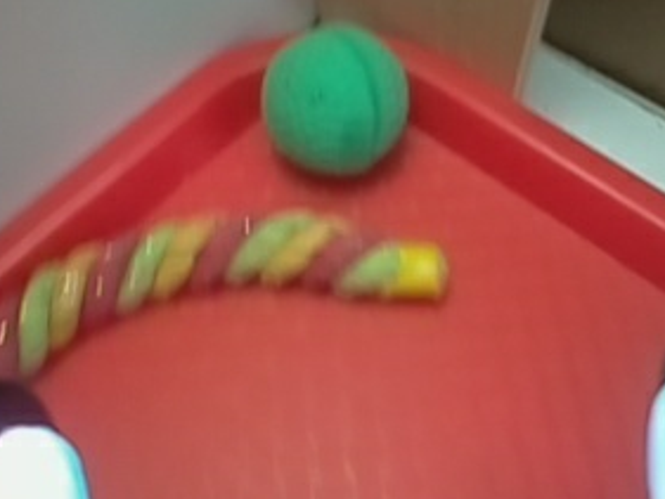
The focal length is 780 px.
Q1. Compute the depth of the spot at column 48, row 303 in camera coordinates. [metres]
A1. 0.21

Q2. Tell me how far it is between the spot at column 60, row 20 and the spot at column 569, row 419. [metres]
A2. 0.16

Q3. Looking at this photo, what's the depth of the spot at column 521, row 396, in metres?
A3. 0.20

